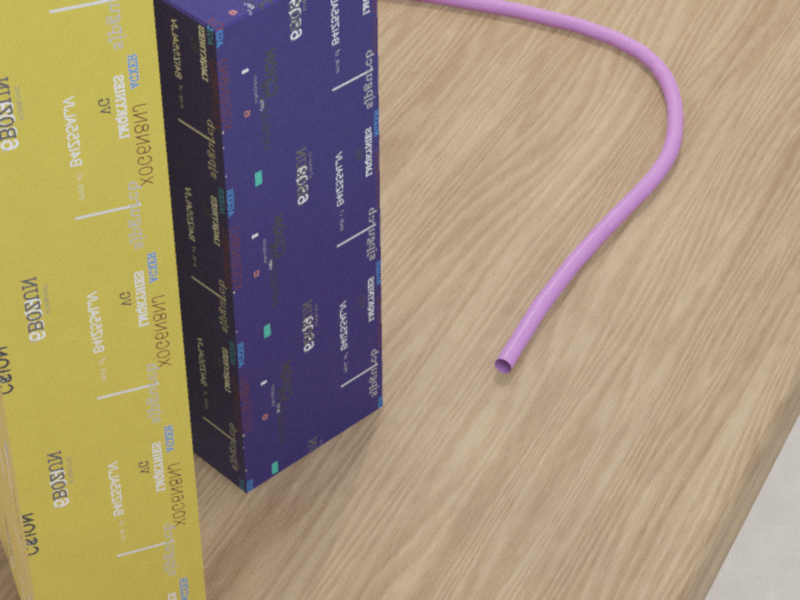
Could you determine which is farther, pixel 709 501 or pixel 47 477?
pixel 709 501

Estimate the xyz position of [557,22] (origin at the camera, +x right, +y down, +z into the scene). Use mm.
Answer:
(73, -129, 1016)

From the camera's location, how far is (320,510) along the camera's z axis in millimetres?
775

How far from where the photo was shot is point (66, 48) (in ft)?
1.87

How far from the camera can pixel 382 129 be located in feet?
3.14

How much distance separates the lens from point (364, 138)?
2.406ft

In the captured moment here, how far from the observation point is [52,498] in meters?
0.66

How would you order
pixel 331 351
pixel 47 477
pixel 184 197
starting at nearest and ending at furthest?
1. pixel 47 477
2. pixel 184 197
3. pixel 331 351

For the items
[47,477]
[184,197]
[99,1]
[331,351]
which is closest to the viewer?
[99,1]

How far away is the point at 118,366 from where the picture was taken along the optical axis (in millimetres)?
642

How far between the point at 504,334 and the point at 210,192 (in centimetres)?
18.4

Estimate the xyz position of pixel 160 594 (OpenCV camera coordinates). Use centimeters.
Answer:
(-7.7, 9.5, 70.6)

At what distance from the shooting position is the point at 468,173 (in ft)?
3.06

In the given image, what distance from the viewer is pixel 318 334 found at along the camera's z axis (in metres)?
0.77

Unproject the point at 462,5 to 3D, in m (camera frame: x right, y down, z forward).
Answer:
(0.029, -0.139, 1.030)

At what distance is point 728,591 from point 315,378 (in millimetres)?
1040

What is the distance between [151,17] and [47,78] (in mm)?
32

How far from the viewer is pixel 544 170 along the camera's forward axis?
0.93 meters

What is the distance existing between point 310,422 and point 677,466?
13.4 centimetres

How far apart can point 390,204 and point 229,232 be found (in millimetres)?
215

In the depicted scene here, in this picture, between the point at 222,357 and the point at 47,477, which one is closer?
the point at 47,477

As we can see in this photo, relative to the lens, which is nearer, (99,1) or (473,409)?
(99,1)

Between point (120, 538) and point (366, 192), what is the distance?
0.15m
